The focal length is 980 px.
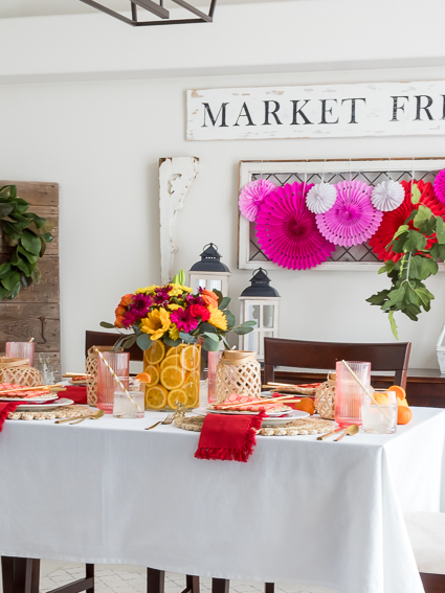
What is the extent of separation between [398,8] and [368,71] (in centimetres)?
32

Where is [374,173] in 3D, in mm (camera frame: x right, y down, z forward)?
(674, -545, 4437)

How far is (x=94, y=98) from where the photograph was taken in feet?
15.9

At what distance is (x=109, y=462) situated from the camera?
7.36 feet

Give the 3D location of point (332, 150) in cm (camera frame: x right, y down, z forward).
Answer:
(50, -66, 452)

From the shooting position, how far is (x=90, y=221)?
4857mm

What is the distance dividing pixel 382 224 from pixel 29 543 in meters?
2.53

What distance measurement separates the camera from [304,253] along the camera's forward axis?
176 inches

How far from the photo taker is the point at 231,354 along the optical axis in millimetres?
2486

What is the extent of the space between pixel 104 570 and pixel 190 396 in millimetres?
2023

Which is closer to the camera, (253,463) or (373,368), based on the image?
(253,463)

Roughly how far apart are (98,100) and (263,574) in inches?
126

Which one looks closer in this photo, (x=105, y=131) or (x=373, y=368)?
(x=373, y=368)

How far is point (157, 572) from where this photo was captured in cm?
261

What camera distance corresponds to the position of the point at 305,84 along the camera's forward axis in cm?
453

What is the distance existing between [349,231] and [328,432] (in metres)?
2.31

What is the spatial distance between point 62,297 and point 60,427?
2642mm

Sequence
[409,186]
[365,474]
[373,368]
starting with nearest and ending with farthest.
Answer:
1. [365,474]
2. [373,368]
3. [409,186]

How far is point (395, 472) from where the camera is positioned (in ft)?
7.07

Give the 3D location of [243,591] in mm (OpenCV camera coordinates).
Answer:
(88, 1230, 3993)

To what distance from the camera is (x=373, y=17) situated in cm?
429

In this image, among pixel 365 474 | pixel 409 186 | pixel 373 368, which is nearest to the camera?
pixel 365 474

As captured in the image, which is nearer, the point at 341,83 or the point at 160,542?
the point at 160,542
